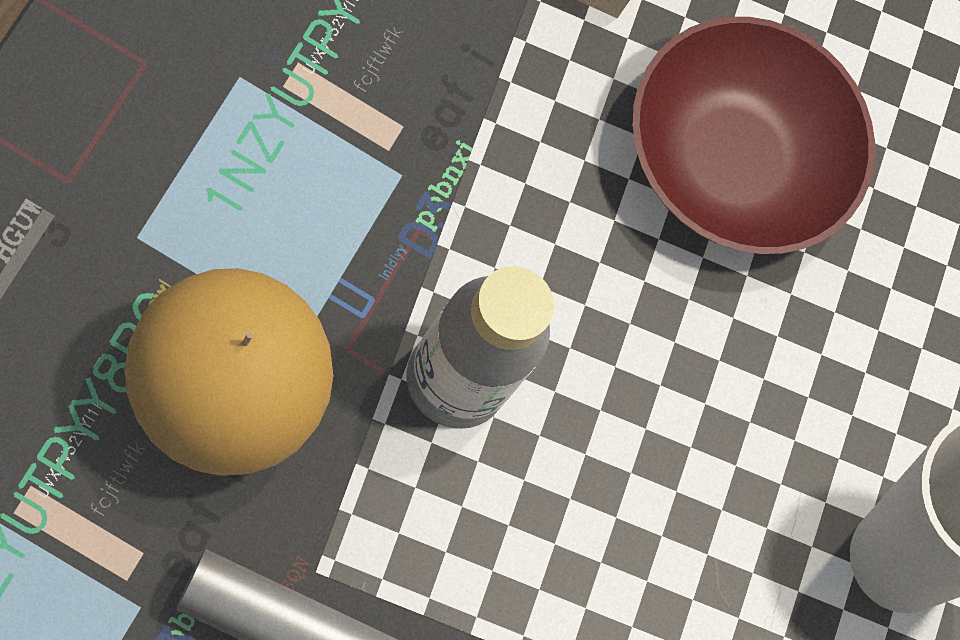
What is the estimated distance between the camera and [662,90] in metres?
1.387

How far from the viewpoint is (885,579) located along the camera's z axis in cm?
132.5

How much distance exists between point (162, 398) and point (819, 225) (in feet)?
1.002

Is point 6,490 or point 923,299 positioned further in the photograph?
point 923,299

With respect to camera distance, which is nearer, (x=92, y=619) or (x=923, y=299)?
(x=92, y=619)

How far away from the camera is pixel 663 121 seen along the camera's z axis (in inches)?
54.74

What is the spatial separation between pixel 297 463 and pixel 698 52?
10.01 inches

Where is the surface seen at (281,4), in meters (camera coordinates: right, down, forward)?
(-0.084, -0.134, 1.375)

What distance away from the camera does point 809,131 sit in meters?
1.406

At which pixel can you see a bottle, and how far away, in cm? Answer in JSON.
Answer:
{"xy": [481, 347], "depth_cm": 125.9}

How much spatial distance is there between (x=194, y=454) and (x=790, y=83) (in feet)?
1.073

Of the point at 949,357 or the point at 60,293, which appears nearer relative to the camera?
the point at 60,293

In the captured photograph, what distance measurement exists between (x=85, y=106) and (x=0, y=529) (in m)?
0.184

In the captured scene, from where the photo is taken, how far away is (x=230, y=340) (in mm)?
1243

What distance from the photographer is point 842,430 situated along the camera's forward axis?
4.510ft

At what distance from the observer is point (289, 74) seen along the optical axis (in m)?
1.366

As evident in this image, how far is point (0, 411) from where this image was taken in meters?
1.291

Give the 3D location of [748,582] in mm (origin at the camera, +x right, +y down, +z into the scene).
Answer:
(111, 109, 1343)
